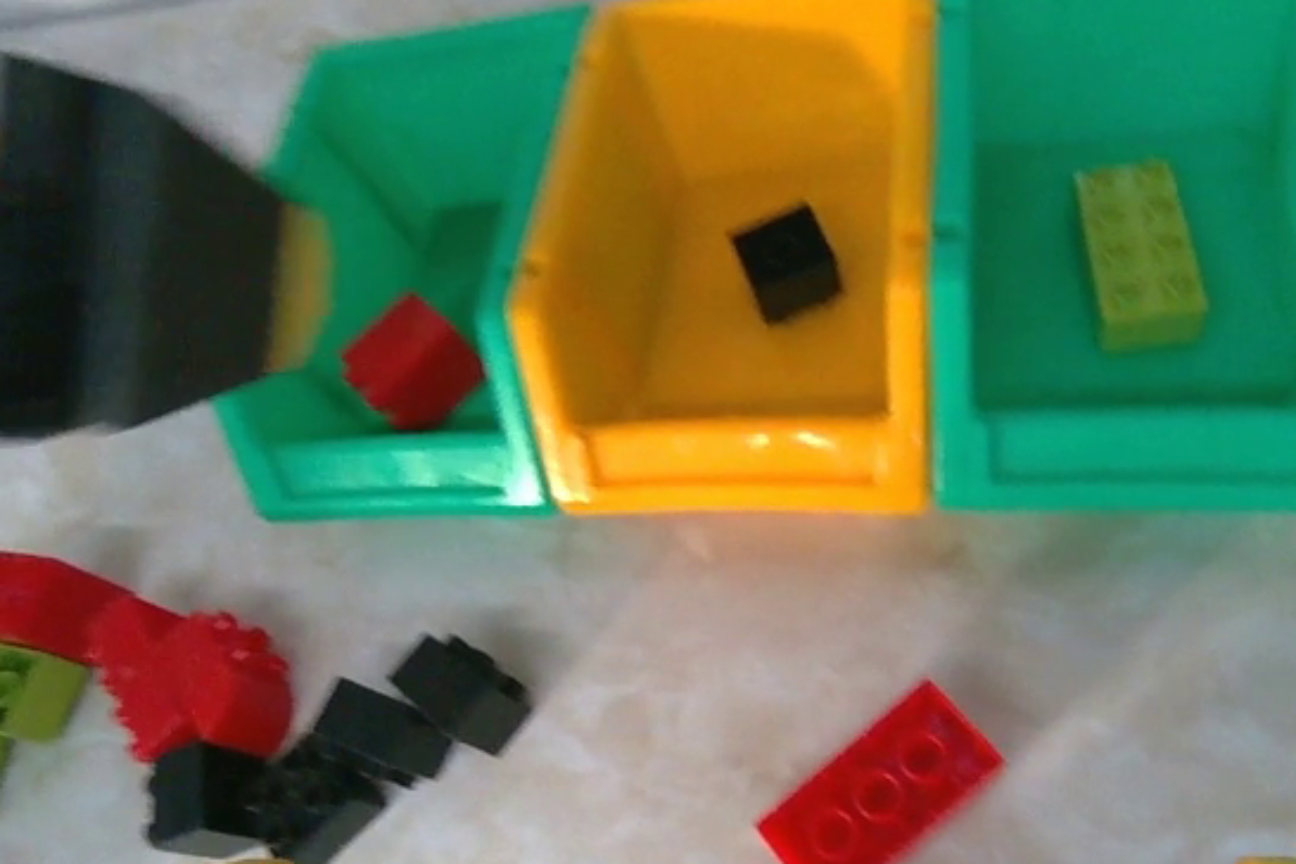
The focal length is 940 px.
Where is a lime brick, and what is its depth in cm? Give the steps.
Pixel: (1140, 257)
Opposite edges: (1087, 265), (1194, 245)
Size in pixels = sqrt((1194 - 1087)^2 + (265 - 245)^2) = 109 px
Real size ≈ 3.4 cm
Depth = focal length * real size / size in pixels = 940 * 3.4 / 109 = 29.3 cm
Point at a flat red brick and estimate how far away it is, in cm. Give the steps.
Pixel: (879, 793)
Opposite edges: (840, 753), (916, 840)
Size in pixels = sqrt((916 - 840)^2 + (840 - 753)^2) = 116 px
Real size ≈ 3.2 cm
Depth = focal length * real size / size in pixels = 940 * 3.2 / 116 = 25.9 cm
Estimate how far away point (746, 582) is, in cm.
31.5
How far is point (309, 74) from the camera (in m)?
0.358
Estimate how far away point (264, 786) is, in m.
0.300
